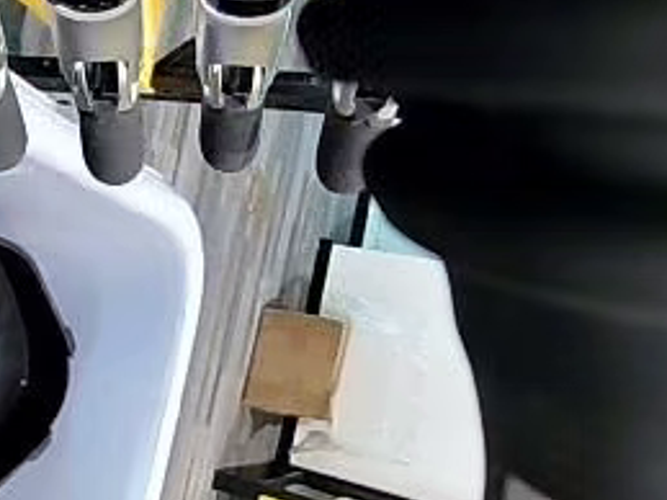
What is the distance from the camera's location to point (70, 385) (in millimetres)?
366

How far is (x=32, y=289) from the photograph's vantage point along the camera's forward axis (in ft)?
1.149

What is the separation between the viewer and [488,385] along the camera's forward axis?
0.080 m

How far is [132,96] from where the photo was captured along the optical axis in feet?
0.535

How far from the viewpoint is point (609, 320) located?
66 millimetres

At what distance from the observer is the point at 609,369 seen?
68 mm

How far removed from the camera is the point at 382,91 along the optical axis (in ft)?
0.242

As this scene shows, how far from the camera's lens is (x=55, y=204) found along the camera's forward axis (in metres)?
0.336

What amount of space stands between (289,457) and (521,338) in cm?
165.0

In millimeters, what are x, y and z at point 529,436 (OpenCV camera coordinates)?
(17, 17, 76)

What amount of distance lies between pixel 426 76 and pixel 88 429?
329 millimetres

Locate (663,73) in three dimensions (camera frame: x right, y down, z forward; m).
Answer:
(0.021, -0.011, 0.062)

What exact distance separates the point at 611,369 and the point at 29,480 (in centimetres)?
34.2

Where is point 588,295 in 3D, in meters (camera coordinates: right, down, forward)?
(0.019, 0.004, 0.066)

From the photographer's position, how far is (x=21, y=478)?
35.2cm
